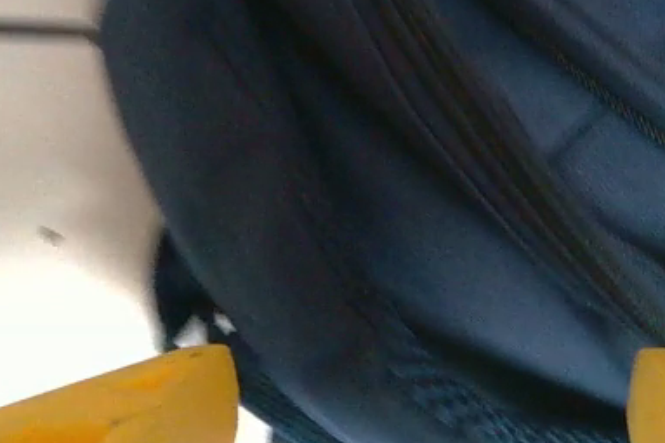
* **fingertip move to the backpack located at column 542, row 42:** right: 0.024 metres, then up: 0.025 metres, then forward: 0.069 metres
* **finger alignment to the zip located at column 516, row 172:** right: 0.015 metres, then up: 0.011 metres
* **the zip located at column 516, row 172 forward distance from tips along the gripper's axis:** 0.039 metres
